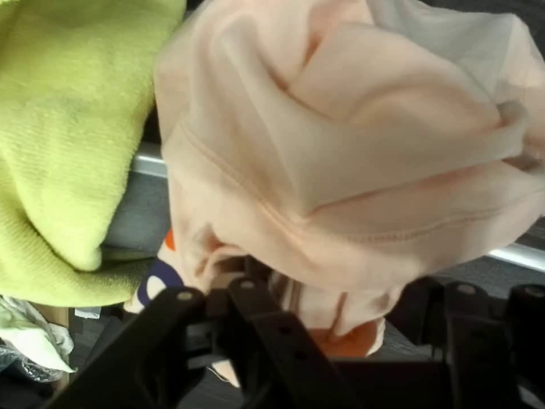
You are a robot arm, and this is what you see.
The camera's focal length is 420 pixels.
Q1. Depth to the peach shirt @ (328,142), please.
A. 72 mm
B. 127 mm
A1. B

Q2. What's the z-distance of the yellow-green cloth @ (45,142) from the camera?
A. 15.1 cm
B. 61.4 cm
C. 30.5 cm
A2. A

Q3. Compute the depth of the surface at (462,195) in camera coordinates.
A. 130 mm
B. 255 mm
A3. A

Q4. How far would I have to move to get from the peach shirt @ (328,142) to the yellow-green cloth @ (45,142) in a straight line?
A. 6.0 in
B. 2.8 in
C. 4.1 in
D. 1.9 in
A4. C

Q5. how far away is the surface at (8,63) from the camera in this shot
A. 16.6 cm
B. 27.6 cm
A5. A

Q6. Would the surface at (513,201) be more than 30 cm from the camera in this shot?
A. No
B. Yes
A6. A

